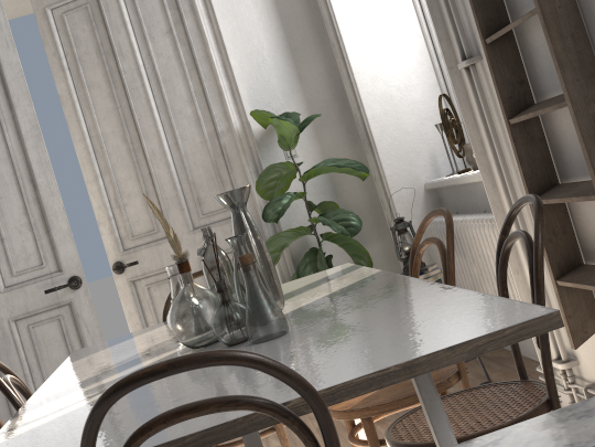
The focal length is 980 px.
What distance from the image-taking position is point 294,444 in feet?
15.0

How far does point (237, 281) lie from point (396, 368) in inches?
44.2

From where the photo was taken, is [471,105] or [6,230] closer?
[471,105]

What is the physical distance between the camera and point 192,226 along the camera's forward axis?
5958 mm

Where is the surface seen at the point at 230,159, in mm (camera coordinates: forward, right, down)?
(5822, -398, -383)

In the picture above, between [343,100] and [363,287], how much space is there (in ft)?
10.3

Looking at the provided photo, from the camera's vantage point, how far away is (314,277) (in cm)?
365

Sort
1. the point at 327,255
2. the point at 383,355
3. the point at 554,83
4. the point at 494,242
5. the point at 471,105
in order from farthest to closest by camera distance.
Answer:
the point at 327,255, the point at 494,242, the point at 471,105, the point at 554,83, the point at 383,355

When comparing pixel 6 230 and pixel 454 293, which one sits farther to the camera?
pixel 6 230

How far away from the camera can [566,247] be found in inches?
119

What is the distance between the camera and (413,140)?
18.2 ft

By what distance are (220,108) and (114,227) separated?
1026 mm

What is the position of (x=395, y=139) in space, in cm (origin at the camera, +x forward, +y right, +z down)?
(552, 55, -48)

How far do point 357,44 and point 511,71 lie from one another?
260 centimetres

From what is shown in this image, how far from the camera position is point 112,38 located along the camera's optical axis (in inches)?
234

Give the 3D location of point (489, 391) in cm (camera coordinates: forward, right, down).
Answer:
(263, 51, 44)

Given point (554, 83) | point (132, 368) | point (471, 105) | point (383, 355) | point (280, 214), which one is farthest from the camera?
point (280, 214)

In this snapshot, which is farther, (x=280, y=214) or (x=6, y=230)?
(x=6, y=230)

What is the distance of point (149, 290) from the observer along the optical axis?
20.0 ft

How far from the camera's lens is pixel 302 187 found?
19.1ft

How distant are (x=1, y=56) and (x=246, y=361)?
4.67 meters

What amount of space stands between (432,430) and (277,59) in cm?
405

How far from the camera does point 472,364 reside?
5048 mm
